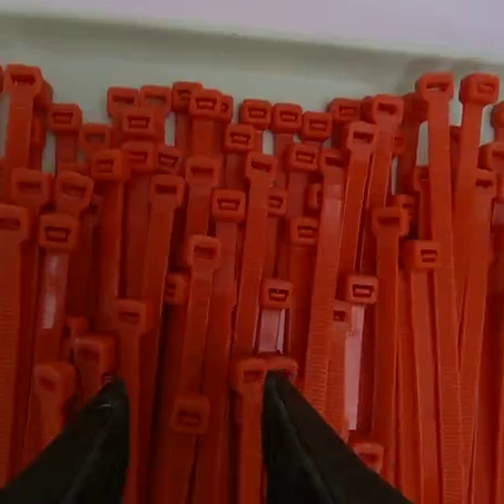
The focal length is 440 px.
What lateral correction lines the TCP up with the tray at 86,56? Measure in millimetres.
33 mm left
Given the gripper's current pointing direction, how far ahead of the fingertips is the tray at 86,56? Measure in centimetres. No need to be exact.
7 cm
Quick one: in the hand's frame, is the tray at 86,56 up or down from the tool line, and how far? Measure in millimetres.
65 mm up
